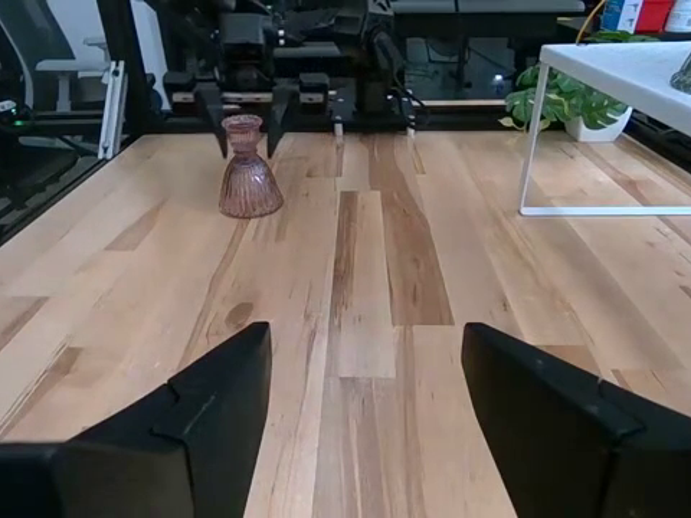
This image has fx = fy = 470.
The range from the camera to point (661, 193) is 51.3 centimetres.
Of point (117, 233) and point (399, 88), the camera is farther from point (399, 88).
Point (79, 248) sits 42.4 centimetres from the camera.
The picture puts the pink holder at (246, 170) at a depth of 46.7 centimetres.
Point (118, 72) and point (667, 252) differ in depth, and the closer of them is point (667, 252).
